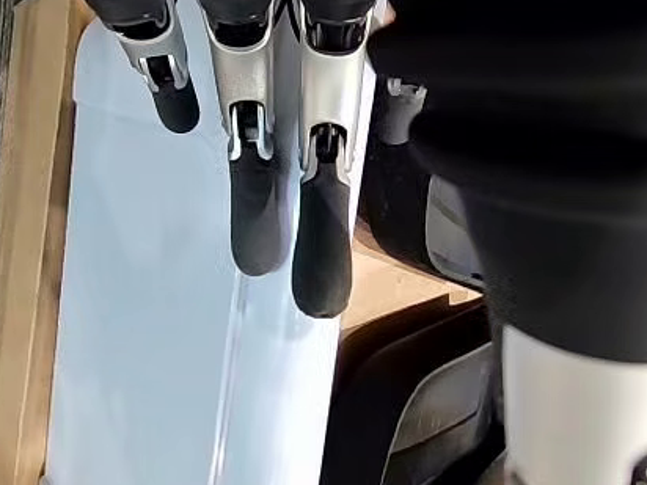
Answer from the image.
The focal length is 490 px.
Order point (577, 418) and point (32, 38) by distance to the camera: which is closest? point (577, 418)
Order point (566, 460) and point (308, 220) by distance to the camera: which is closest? point (566, 460)
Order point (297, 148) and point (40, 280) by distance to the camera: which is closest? point (297, 148)
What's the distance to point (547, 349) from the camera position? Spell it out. sixty-six millimetres
